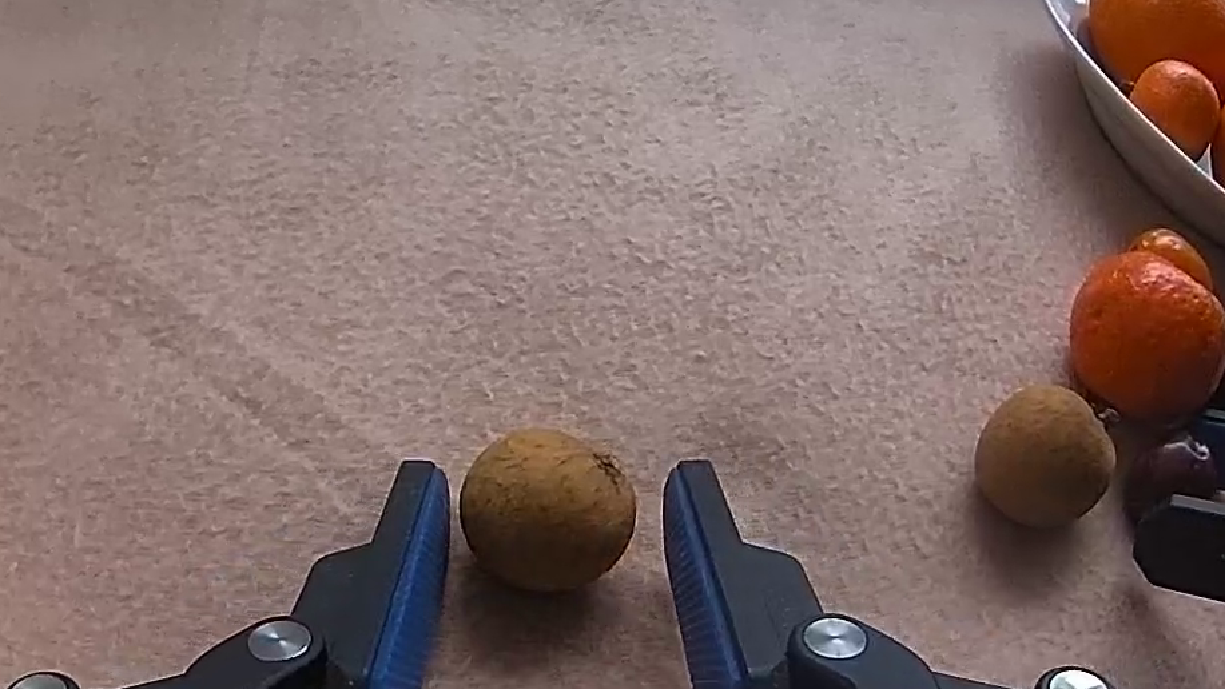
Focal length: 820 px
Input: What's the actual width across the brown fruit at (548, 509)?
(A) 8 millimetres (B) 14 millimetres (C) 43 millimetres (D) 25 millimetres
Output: (D) 25 millimetres
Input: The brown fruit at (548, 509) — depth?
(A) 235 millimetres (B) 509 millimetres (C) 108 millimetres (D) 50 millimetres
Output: (C) 108 millimetres
